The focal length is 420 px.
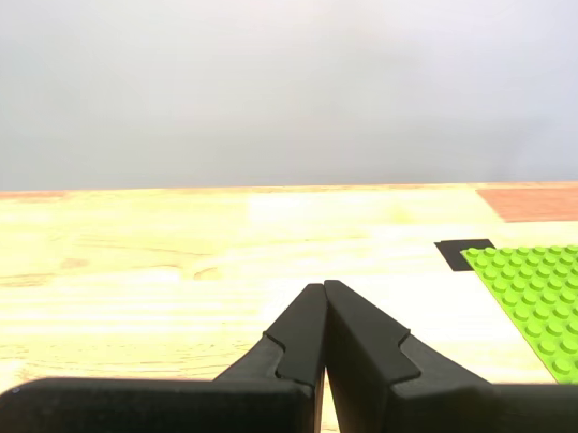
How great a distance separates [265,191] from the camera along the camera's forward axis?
1.593ft

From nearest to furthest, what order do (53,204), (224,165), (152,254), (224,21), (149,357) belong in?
(149,357) → (152,254) → (53,204) → (224,21) → (224,165)

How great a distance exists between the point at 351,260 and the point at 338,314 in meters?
0.292

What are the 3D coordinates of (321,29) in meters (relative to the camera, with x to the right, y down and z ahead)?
(0.068, -0.398, 0.900)

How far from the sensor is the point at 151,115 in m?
0.953

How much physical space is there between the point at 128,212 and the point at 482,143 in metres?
0.926

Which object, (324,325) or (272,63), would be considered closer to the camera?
(324,325)

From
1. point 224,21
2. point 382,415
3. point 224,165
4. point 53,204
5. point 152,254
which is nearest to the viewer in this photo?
point 382,415

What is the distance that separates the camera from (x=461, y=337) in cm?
29.8

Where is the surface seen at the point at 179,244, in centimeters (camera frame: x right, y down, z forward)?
(-10.1, 2.6, 38.7)

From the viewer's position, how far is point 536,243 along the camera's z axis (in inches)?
15.97

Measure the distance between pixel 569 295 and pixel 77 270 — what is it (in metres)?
0.401

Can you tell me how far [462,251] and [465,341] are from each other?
0.380ft

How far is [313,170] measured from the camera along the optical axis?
41.80 inches

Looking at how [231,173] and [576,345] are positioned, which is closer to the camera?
[576,345]

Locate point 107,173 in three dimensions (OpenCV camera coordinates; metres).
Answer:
(-0.436, -0.104, 1.008)

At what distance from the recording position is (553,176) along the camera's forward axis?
3.714ft

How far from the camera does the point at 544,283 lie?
34.7 cm

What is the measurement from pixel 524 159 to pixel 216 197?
946 mm

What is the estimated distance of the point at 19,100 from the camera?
911 millimetres

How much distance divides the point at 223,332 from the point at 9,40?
884 mm

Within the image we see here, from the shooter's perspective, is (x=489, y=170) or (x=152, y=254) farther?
(x=489, y=170)

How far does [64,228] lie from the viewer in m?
0.405
